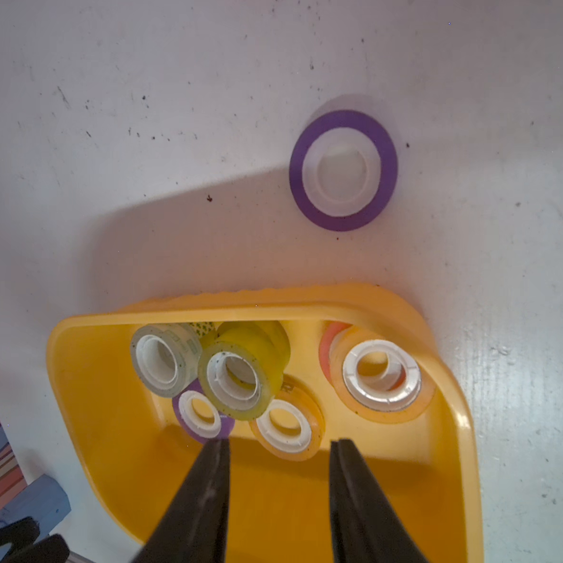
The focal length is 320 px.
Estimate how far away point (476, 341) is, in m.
0.162
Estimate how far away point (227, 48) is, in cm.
17.1
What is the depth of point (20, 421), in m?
0.386
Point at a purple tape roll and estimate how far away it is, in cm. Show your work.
Position in the image: (340, 118)
Edge pixels: (294, 147), (392, 193)
Size in the image = sqrt((392 - 294)^2 + (193 - 147)^2) = 108 px
Actual size: about 5.4 cm
Depth = focal length * actual size / size in the image = 320 * 5.4 / 108 = 16.0 cm
